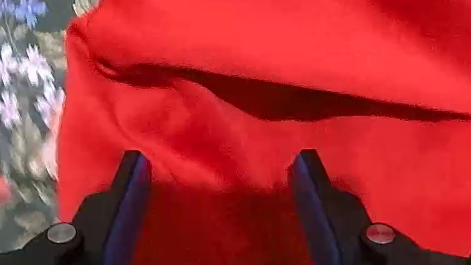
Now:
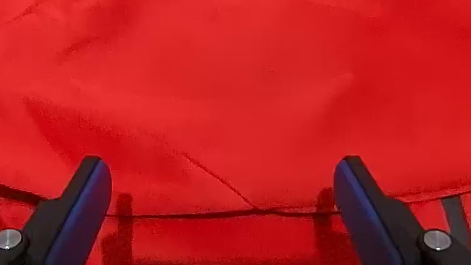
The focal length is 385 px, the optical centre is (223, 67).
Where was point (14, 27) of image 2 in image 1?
out of view
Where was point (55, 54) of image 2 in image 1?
out of view
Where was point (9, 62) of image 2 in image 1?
out of view
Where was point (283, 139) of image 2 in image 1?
out of view
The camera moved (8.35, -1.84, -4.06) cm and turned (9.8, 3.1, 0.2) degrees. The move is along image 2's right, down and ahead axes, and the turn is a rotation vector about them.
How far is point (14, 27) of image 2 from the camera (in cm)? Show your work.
In image 1: out of view, so can't triangulate
Depth by eye ≈ 19.8 cm
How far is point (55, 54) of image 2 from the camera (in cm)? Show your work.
In image 1: out of view, so can't triangulate
Depth by eye ≈ 18.8 cm
